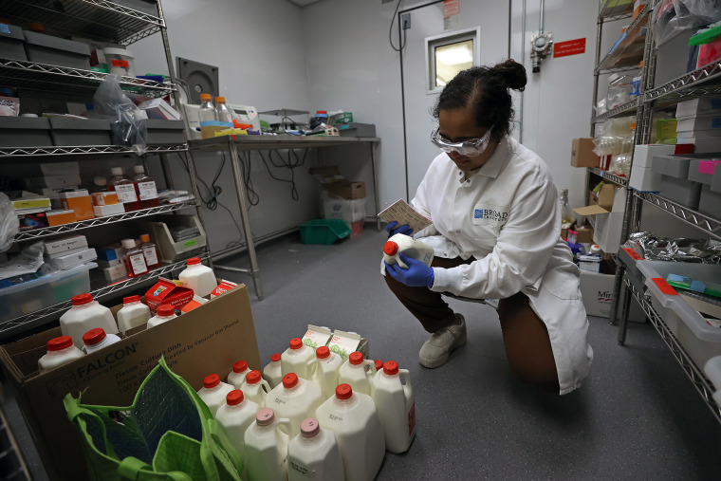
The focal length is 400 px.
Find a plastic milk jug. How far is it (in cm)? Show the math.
Pixel: (395, 406)
Opposite edges: (389, 360), (401, 452)
Apparent size = √((401 - 389)² + (452 - 360)²) = 93 px
Actual size ≈ 23.5 cm
Distance from the camera = focal length × actual size / apparent size = 400 × 23.5 / 93 = 101.1 cm
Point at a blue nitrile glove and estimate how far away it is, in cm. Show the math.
Pixel: (412, 272)
Opposite edges: (385, 264), (434, 279)
Apparent size = √((434 - 385)² + (279 - 264)²) = 51 px
Actual size ≈ 14.3 cm
Distance from the camera = focal length × actual size / apparent size = 400 × 14.3 / 51 = 112.2 cm
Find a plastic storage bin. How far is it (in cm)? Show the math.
Pixel: (80, 132)
Opposite edges: (50, 131), (109, 133)
Apparent size = √((109 - 50)² + (133 - 131)²) = 59 px
Actual size ≈ 21.9 cm
Distance from the camera = focal length × actual size / apparent size = 400 × 21.9 / 59 = 148.5 cm
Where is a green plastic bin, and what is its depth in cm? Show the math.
Pixel: (323, 231)
Opposite edges: (301, 233), (349, 229)
Apparent size = √((349 - 301)² + (233 - 229)²) = 48 px
Actual size ≈ 36.7 cm
Distance from the camera = focal length × actual size / apparent size = 400 × 36.7 / 48 = 305.8 cm
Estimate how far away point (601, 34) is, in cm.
222.2
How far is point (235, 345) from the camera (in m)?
1.160
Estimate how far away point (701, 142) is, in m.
1.059
